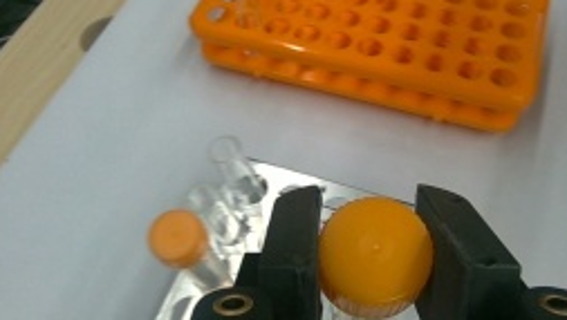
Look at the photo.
* **the spot at [57, 251] or the spot at [211, 155] farther away:** spot at [57, 251]
* **the spot at [417, 14] compared to the spot at [368, 213], nearer:** spot at [368, 213]
* **the spot at [191, 227] camera depth (m):** 0.184
* **the spot at [456, 54] distance from viewpoint (m):** 0.321
* **the spot at [476, 289] camera range (m):** 0.070
